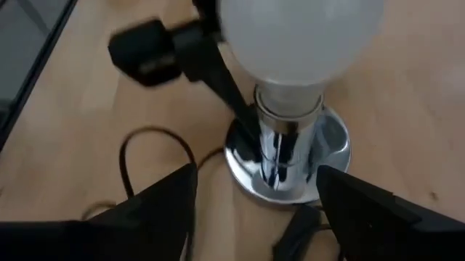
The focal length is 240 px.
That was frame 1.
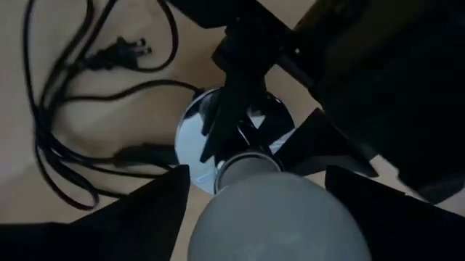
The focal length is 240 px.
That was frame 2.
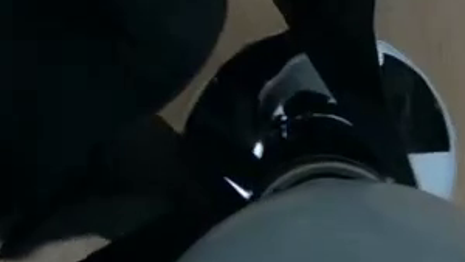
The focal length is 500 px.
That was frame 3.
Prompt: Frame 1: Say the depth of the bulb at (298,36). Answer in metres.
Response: Roughly 0.081 m.

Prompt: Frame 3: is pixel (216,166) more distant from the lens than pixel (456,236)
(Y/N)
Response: Y.

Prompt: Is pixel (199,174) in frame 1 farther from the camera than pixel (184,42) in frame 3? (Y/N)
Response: Y.

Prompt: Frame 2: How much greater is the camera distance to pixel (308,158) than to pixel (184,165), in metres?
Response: Roughly 0.034 m.

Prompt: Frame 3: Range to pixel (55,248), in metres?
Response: Roughly 0.250 m.

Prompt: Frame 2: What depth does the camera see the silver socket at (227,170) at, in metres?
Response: Roughly 0.126 m.

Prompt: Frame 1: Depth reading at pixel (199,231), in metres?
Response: Roughly 0.178 m.

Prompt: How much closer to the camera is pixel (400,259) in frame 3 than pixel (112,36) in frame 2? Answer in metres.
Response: 0.142 m.

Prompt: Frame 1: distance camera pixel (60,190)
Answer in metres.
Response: Roughly 0.214 m.

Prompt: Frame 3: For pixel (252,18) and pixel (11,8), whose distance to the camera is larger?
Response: Pixel (252,18).

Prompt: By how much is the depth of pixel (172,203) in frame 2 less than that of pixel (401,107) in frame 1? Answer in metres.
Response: 0.119 m.

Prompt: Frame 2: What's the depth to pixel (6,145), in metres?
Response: Roughly 0.206 m.

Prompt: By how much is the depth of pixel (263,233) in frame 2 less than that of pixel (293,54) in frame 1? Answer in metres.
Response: 0.024 m.

